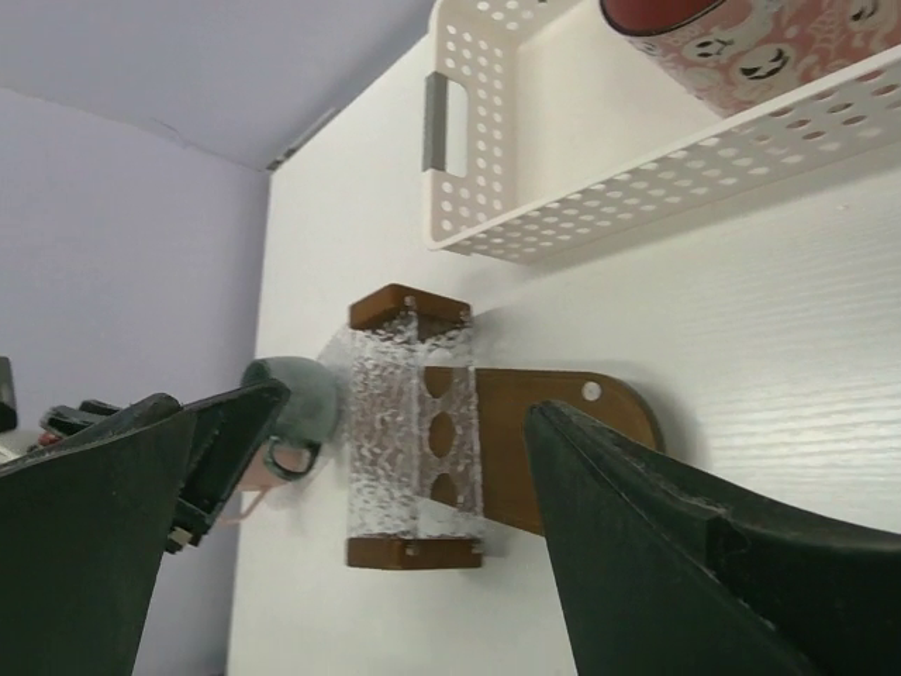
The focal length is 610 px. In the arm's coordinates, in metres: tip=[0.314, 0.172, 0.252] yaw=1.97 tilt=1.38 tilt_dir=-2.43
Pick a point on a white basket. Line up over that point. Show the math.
White basket: pixel (570, 106)
Where the gripper would land: (817, 472)
Gap right in the image ≈ -0.098 m
Gap up in the image ≈ 0.268 m
Image right, in the arm's axes = (cos(yaw), sin(yaw)) = (cos(1.97), sin(1.97)) = (-0.389, 0.921)
Image up, in the arm's axes = (-sin(yaw), cos(yaw)) = (-0.921, -0.389)
Move = gap right × image right + gap up × image up = -0.098 × (-0.389, 0.921) + 0.268 × (-0.921, -0.389) = (-0.209, -0.195) m
Goal = tip + move = (0.314, 0.172) + (-0.209, -0.195) = (0.105, -0.023) m
Distance to move = √((-0.209)² + (-0.195)²) = 0.286 m
Lined up before moving (within 0.02 m)? 0.286 ≥ 0.02, so no
